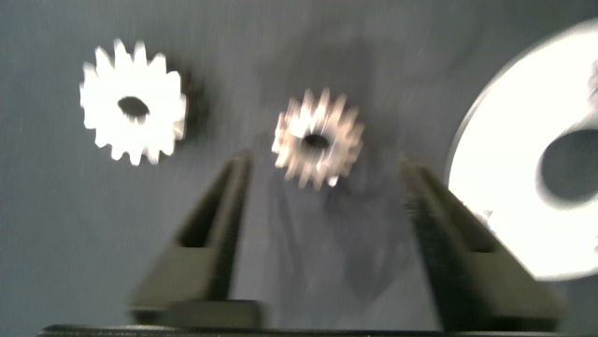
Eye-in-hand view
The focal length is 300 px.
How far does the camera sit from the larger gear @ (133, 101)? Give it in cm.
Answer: roughly 14.8 centimetres
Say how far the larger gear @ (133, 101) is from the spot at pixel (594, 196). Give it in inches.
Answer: roughly 10.3 inches
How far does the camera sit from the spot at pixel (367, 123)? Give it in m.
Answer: roughly 0.169 metres
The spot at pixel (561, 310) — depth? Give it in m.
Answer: roughly 0.063 metres
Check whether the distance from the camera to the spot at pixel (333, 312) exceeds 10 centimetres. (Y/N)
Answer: Y
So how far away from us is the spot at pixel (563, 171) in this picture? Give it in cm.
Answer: roughly 17.3 centimetres
